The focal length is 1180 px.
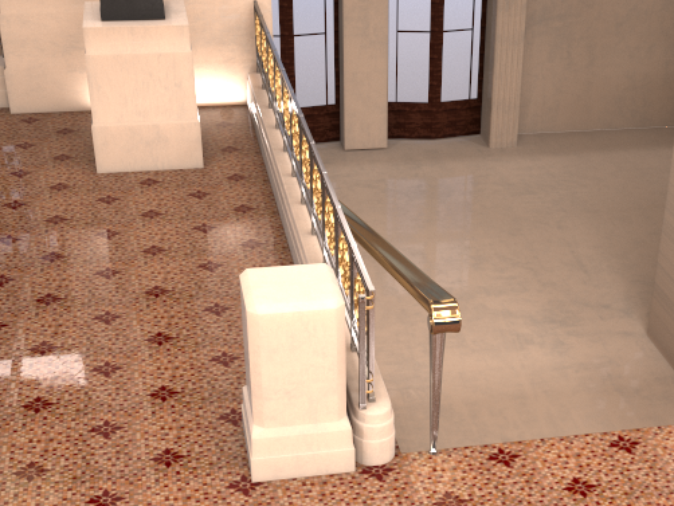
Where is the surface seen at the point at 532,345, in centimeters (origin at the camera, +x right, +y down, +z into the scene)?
(201, 95, 1208)

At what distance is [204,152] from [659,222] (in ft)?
26.7

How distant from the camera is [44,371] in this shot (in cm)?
584

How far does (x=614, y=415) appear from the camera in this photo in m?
10.8

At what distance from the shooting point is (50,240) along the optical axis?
722 centimetres

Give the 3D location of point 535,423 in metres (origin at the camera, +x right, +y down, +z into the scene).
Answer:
(1.83, 1.56, 10.74)

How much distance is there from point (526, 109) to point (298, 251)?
11.8 meters

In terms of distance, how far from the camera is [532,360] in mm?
11797

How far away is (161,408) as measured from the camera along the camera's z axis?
5.52 m

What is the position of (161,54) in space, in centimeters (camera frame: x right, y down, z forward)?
(-111, -126, 796)

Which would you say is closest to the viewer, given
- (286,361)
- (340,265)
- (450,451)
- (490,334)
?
(286,361)

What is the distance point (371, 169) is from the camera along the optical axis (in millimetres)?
16595

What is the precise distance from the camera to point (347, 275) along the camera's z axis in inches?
216

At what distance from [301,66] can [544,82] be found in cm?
362

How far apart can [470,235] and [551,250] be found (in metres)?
1.03

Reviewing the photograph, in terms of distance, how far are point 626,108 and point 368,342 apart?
14010 mm

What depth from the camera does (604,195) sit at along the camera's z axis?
1577 centimetres

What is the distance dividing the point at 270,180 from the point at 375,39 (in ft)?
29.4

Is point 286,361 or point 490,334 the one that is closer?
point 286,361

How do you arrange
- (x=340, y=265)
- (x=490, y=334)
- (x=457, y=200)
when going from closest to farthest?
(x=340, y=265)
(x=490, y=334)
(x=457, y=200)

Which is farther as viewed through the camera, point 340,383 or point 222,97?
point 222,97

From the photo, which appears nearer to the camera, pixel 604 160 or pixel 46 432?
pixel 46 432

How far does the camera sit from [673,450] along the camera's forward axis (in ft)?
16.8
